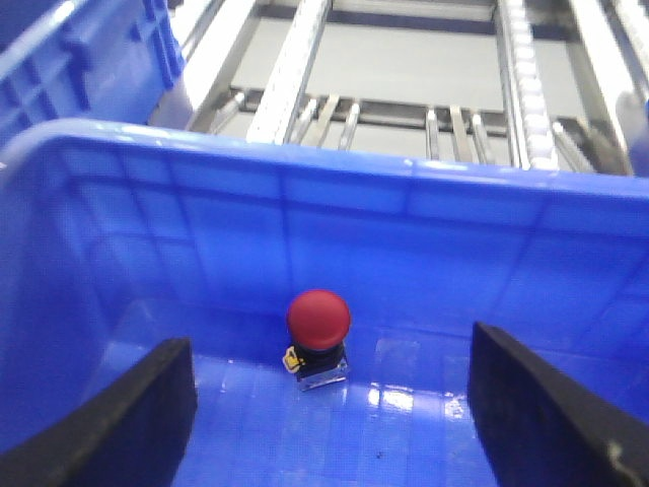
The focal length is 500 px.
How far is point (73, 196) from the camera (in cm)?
29.6
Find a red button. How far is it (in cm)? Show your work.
Pixel: (318, 319)
Endpoints: (287, 320), (350, 320)
Size in pixels = 350 − 287 = 63 px
Real size ≈ 3.7 cm
Distance = focal length × real size / size in pixels = 500 × 3.7 / 63 = 29.4 cm
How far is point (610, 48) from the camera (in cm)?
63.1
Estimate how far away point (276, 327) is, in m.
0.37
